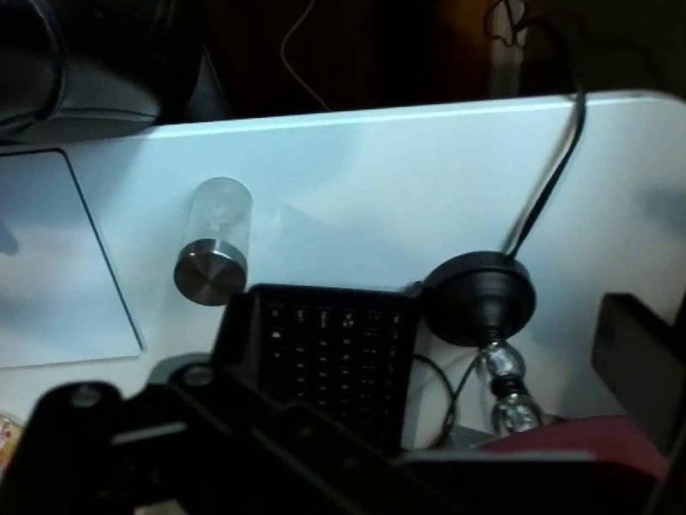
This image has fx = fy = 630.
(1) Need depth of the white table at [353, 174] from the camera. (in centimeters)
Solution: 43.9 cm
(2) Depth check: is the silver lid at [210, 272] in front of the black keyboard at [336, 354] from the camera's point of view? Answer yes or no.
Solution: Yes
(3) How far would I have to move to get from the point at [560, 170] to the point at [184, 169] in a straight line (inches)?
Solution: 9.9 in
